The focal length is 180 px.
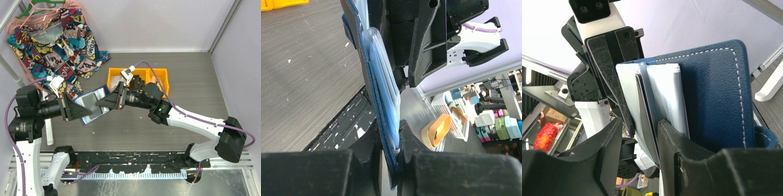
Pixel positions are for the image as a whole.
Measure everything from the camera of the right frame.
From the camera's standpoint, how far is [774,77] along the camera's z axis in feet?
1.561

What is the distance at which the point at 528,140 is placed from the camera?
142.59 inches

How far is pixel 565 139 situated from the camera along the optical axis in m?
3.828

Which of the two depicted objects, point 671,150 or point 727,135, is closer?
point 671,150

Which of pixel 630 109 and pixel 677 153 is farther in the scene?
pixel 630 109

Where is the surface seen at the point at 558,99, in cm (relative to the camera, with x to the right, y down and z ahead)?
(-36.8, 0.7, 66.7)

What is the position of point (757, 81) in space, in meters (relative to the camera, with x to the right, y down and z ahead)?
(0.321, -0.052, 0.557)

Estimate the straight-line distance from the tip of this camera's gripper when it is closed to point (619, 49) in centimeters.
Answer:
9.7

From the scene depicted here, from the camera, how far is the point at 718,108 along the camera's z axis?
0.106 meters

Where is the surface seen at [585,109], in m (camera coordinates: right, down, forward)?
(-0.134, 0.022, 0.343)

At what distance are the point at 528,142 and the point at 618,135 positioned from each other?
176.61 inches

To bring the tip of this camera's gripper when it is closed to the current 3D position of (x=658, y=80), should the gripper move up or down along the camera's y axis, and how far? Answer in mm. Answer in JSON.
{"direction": "up", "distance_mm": 32}

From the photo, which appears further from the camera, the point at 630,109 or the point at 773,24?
the point at 773,24

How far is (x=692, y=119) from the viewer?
125 millimetres

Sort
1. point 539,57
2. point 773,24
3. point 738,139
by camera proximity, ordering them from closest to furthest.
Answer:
point 738,139 < point 773,24 < point 539,57

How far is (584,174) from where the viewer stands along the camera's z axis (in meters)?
0.048

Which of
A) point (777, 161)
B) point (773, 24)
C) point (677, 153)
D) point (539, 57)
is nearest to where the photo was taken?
point (777, 161)

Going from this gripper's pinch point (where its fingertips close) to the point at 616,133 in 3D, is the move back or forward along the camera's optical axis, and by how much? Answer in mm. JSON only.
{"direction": "back", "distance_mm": 39}

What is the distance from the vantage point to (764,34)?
574 millimetres

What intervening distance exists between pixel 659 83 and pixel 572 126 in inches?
172.61

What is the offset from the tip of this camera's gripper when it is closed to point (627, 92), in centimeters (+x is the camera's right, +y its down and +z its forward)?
(-1.3, -2.5, 2.4)

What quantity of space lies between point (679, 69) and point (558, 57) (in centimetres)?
66.8

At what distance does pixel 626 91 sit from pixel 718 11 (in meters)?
0.499

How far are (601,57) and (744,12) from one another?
0.519 meters

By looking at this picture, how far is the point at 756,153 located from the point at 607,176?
0.208 feet

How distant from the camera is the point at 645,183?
2966mm

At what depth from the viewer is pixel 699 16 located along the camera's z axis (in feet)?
1.815
